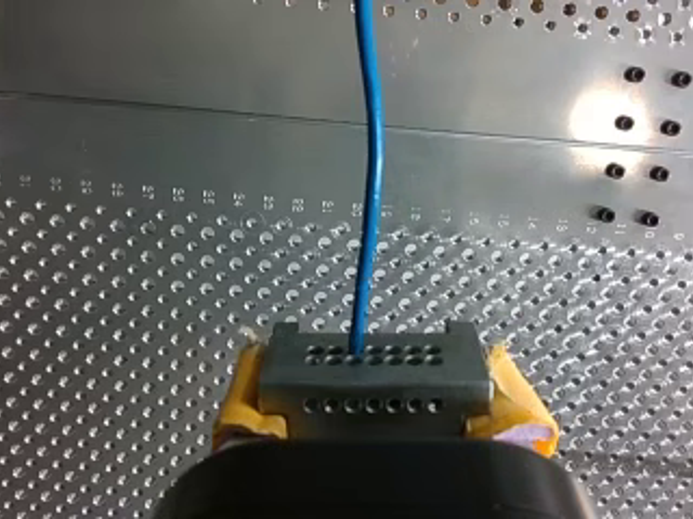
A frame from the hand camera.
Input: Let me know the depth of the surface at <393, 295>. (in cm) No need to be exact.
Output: 46 centimetres
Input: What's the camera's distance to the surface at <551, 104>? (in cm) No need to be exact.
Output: 42 centimetres
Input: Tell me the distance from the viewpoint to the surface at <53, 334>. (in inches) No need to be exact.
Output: 18 inches
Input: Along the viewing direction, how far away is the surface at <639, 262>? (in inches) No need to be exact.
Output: 18 inches
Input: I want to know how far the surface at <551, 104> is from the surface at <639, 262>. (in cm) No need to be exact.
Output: 13 centimetres
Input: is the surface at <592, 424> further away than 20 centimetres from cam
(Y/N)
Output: Y
